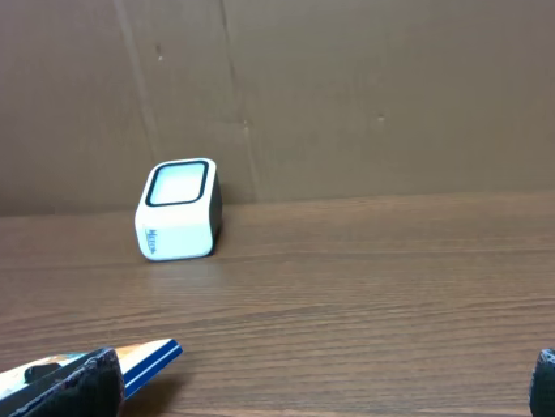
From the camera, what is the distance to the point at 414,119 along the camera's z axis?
0.570m

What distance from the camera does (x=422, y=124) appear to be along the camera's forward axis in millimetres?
571

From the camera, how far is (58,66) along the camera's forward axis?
0.634 m

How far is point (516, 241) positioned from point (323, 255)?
0.222 metres

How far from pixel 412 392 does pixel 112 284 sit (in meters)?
0.354

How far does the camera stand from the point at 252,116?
612mm

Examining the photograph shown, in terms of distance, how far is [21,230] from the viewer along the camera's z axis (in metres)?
0.692

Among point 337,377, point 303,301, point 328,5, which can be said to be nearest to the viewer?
point 337,377

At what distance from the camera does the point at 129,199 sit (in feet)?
2.318

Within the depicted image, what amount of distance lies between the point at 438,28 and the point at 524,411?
17.55 inches

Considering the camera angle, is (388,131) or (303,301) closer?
(303,301)

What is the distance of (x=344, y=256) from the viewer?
0.480 metres

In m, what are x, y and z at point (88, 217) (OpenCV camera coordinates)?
(-0.297, 0.015, 0.706)

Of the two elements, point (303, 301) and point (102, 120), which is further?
point (102, 120)

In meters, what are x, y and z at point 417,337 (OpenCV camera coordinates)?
(0.118, 0.109, 0.343)

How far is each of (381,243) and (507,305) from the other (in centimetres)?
16.4

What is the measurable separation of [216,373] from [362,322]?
0.132 meters

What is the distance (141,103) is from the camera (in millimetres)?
635

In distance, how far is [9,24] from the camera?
24.47 inches

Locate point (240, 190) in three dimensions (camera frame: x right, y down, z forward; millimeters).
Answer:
(-54, -28, 663)

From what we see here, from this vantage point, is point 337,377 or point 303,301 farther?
point 303,301

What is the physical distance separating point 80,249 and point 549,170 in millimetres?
660

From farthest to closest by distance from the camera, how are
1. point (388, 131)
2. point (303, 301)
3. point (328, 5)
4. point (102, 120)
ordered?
point (102, 120), point (388, 131), point (328, 5), point (303, 301)
